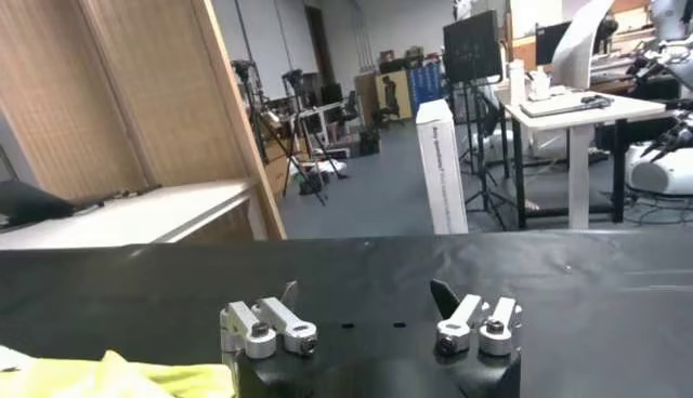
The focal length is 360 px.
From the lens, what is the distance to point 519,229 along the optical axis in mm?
2130

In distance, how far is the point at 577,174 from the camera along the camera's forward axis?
1277 millimetres

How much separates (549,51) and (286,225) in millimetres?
2743

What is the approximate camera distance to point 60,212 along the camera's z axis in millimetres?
1439

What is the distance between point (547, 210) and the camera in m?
2.166

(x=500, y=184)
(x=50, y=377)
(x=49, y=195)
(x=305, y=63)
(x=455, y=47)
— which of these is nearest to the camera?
(x=50, y=377)

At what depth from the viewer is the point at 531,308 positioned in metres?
0.376

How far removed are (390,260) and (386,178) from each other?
338.8 cm

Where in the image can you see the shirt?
(120,376)

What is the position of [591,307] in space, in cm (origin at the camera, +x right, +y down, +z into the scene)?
(24.6, 10.3, 35.7)

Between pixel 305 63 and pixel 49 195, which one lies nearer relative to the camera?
pixel 49 195

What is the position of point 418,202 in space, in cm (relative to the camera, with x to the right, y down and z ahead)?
(60.7, -2.3, 307.9)

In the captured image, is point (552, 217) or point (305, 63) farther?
point (305, 63)

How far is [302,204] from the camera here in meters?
3.712

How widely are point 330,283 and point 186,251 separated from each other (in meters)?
0.403

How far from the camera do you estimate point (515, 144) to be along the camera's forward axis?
1975mm

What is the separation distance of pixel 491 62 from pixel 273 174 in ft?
9.647

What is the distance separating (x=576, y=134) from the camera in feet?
4.023
